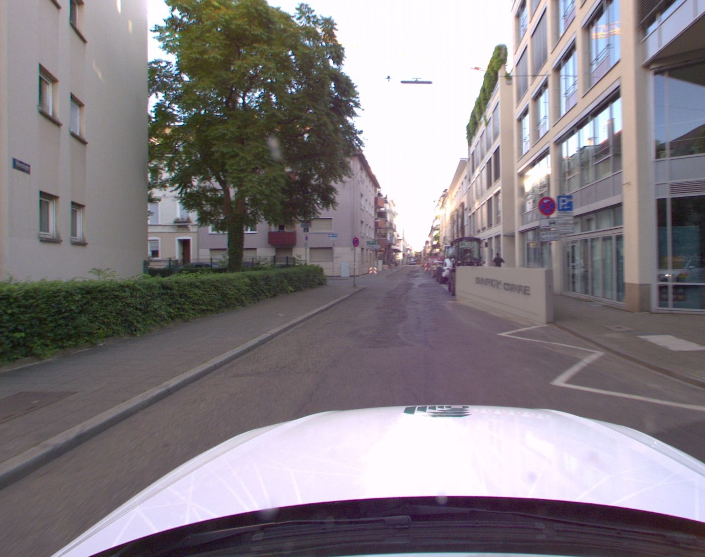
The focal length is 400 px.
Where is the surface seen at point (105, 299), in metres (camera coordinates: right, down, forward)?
(-4.37, 0.34, 8.35)

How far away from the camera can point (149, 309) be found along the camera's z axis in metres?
9.66

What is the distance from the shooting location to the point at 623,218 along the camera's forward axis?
387 inches

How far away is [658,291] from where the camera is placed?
30.2 feet

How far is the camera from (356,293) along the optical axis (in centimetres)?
1970

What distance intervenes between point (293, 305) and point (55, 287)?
23.3 ft

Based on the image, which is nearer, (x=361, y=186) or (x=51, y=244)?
(x=51, y=244)

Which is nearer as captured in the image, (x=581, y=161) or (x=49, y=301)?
(x=49, y=301)

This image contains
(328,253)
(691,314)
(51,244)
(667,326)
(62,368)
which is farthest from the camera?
(328,253)

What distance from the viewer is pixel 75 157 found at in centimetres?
1195

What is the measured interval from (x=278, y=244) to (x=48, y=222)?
28399 mm

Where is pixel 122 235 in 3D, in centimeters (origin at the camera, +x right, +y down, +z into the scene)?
(-790, -159, 1600)

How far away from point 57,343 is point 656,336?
1028 centimetres

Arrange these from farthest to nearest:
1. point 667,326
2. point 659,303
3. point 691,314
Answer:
point 659,303 → point 691,314 → point 667,326

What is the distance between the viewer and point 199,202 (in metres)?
25.6

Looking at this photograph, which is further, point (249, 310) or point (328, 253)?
point (328, 253)

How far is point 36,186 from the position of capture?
9944 millimetres

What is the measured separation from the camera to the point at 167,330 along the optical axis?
9470 millimetres

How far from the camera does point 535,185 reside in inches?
766

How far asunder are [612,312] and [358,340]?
22.1 ft

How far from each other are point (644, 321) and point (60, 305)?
10957 millimetres

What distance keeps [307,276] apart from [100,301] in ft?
43.4

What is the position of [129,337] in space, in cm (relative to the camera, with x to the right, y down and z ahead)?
(-421, 110, 889)
